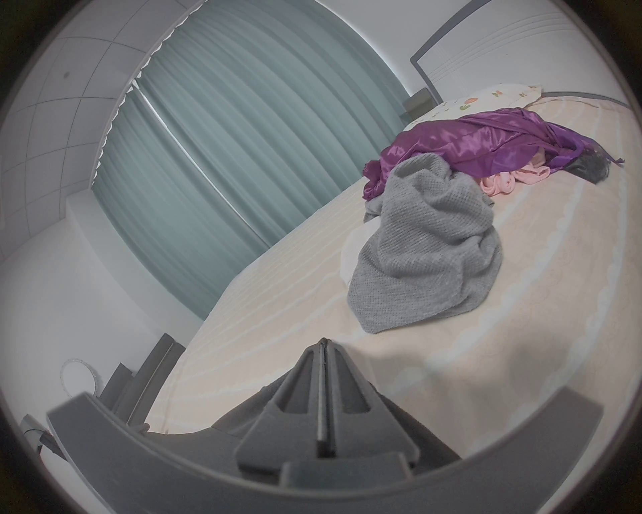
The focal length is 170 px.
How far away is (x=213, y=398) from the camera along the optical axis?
0.829 ft

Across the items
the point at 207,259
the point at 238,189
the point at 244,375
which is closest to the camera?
the point at 244,375

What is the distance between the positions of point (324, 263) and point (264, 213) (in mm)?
1133

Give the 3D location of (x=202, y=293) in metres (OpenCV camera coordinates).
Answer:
(-1.399, 0.432, 1.773)

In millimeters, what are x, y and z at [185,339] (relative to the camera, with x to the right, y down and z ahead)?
(-1707, 1027, 1703)

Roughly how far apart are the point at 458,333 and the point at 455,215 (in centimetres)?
10.1

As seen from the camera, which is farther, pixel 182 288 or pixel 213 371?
pixel 182 288

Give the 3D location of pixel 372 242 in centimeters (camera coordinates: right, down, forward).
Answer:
(6.3, -1.8, 20.4)

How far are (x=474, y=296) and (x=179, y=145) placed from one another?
6.324 ft

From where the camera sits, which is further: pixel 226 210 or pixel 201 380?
pixel 226 210

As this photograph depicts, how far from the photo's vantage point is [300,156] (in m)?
1.169

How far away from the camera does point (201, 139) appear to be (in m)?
1.065

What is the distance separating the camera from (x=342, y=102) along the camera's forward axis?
998 millimetres

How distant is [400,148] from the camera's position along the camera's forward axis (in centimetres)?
20.9

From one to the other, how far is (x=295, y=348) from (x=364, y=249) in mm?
175

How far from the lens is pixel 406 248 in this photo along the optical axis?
0.150 metres

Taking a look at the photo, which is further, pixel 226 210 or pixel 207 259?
pixel 207 259

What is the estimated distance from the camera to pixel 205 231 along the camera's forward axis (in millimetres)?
1436

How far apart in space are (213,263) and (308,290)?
1625mm

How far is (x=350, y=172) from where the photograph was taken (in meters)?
1.222

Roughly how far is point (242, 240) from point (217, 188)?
0.502m

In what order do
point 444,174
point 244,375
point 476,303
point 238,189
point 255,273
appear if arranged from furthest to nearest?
point 238,189 > point 255,273 > point 244,375 > point 444,174 > point 476,303

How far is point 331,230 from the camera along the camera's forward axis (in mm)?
541
